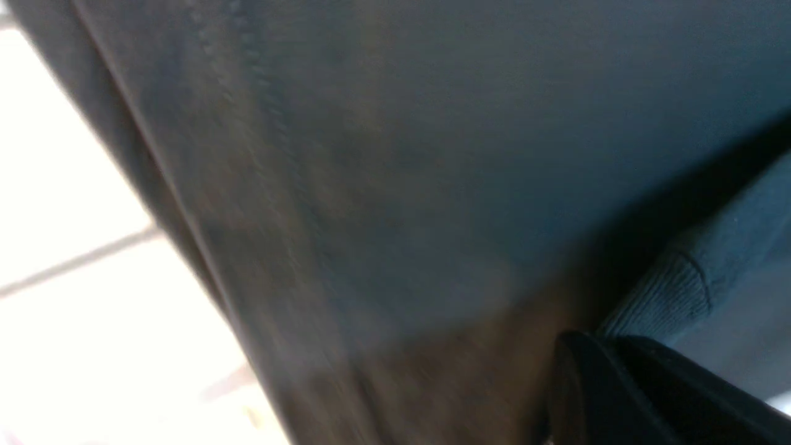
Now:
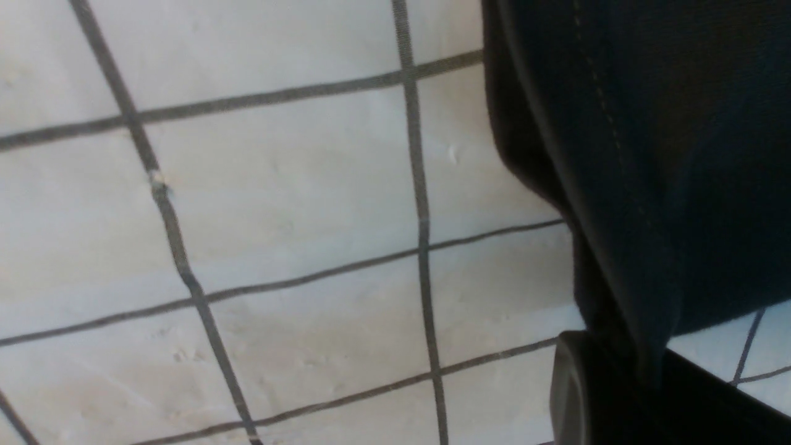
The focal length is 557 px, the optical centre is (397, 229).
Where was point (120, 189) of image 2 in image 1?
out of view
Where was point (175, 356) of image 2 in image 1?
out of view
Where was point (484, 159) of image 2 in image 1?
out of view
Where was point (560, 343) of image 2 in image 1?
on the gripper
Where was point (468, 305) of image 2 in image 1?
out of view
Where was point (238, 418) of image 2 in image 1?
out of view
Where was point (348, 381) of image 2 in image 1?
out of view
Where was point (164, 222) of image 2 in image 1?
out of view
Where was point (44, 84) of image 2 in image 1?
out of view
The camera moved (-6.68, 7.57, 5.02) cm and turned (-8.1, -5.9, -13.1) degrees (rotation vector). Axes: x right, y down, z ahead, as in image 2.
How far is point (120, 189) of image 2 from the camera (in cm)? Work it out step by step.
Match in image 1: out of view, so can't triangulate
Depth by eye: about 10.0 cm
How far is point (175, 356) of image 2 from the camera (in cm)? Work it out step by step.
Match in image 1: out of view, so can't triangulate
Depth by eye: about 12.2 cm
